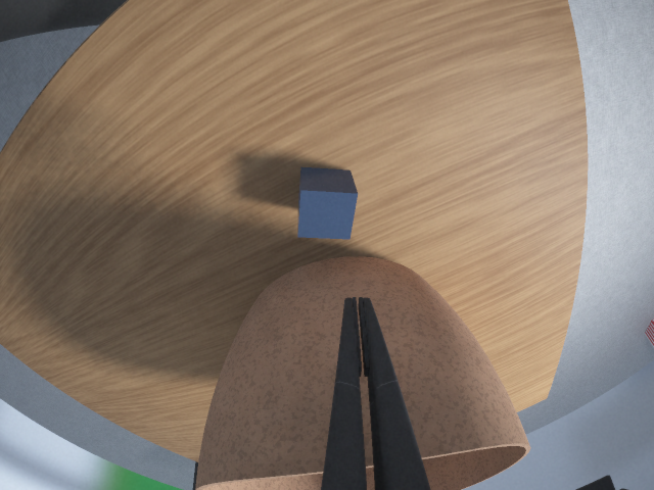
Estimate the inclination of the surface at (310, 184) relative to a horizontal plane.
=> Roughly 90 degrees.
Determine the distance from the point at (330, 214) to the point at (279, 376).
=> Roughly 8 cm.
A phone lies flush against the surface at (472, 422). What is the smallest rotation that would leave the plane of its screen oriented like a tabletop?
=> Roughly 89 degrees.
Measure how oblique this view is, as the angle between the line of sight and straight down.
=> Roughly 38 degrees.
